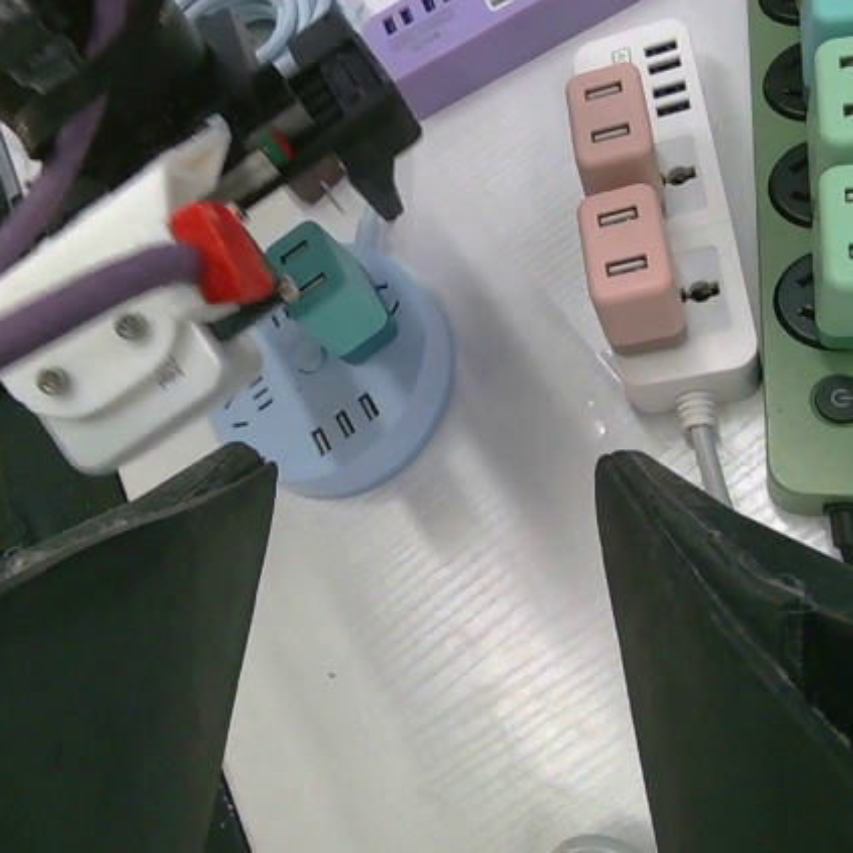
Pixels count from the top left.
Would the hub at (390, 430) have a bigger row number than the plug at (333, 295) in an image array where row 0 is the top?
a: yes b: no
a

If this photo were rotated 90 degrees counterclockwise, would the white strip at (692, 339) be above or below the hub at (390, 430)?
a: above b: below
a

From the camera's view, if the gripper moved a little rightward, would the space between it and the green strip at (821, 430) get larger or smaller?
a: larger b: smaller
b

If the picture were mirrored horizontally, on which side of the white strip at (692, 339) would the green strip at (821, 430) show up, left or right?
a: left b: right
a

